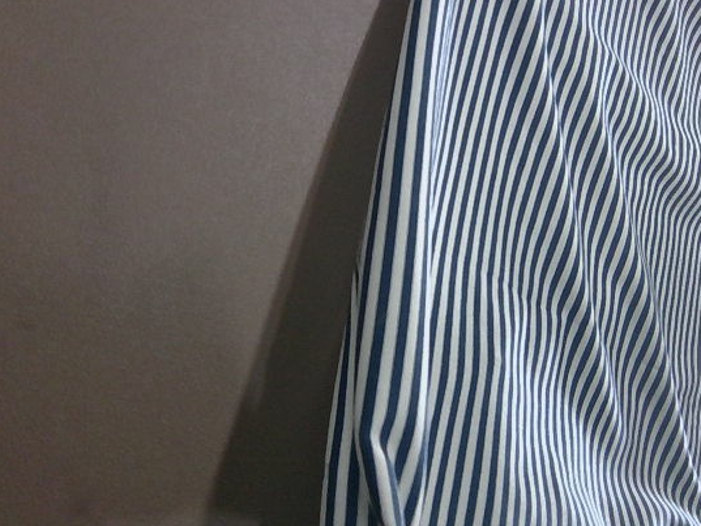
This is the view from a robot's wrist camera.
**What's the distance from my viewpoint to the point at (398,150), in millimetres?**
188 millimetres

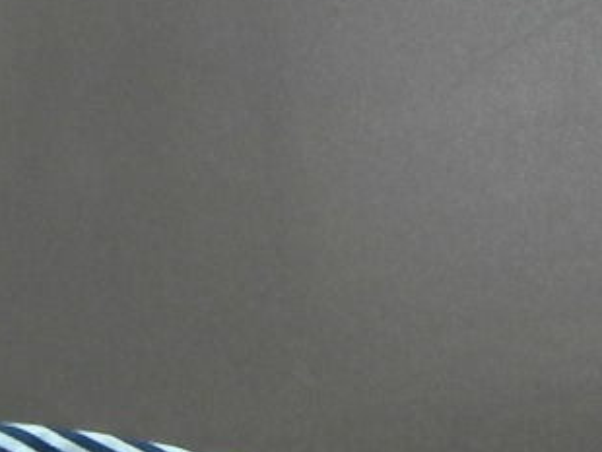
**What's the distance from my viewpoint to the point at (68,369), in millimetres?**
259 millimetres

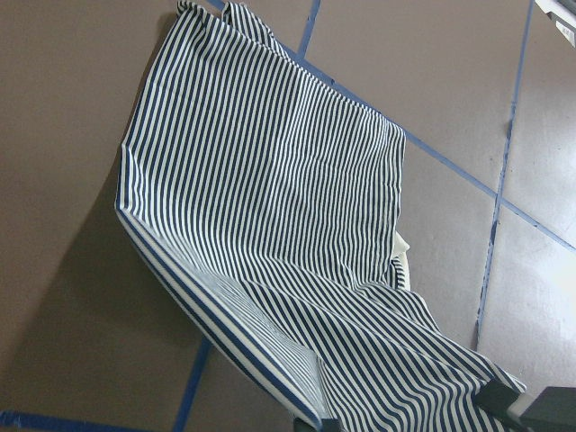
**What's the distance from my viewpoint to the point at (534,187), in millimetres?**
716 millimetres

